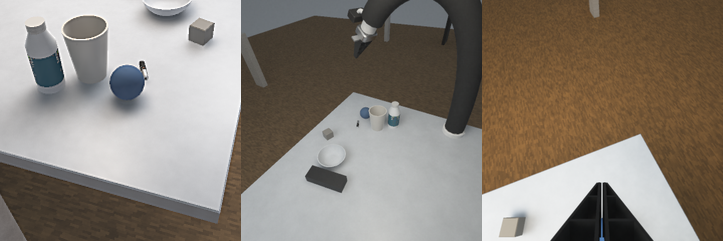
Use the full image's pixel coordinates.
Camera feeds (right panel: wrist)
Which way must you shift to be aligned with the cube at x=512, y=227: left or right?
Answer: Left.
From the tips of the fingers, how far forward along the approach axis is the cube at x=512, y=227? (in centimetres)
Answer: About 19.7 centimetres.
